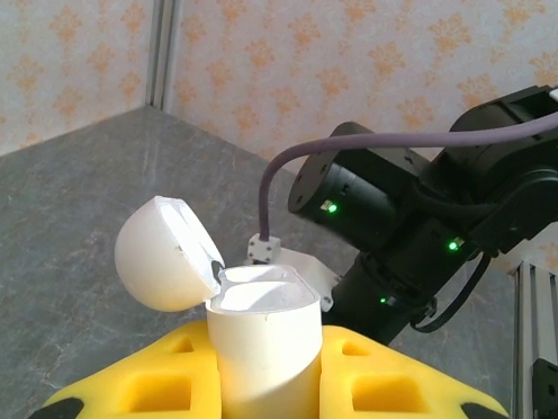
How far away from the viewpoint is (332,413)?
6.2 centimetres

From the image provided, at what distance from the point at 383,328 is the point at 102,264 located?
12.73 inches

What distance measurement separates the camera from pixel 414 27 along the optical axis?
63.6 cm

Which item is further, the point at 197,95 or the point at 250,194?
the point at 197,95

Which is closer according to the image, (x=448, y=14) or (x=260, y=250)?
(x=260, y=250)

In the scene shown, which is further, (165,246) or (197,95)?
(197,95)

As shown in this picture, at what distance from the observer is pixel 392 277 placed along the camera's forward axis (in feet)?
1.010

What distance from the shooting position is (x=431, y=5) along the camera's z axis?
61.5cm

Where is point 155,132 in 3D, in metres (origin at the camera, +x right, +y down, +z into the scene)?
(-0.217, -0.136, 0.767)

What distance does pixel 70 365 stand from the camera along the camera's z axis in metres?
0.389

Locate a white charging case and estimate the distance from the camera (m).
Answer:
(268, 349), 0.074 m

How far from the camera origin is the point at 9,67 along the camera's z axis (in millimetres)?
585

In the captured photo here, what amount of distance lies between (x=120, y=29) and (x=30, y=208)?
369mm

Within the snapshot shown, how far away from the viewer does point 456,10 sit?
0.605 m

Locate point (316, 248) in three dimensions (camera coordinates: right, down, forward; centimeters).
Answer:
(5.1, 5.3, 61.3)

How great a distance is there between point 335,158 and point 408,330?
339mm

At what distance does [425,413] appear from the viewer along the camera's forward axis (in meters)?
0.063

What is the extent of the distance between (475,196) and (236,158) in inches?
21.02
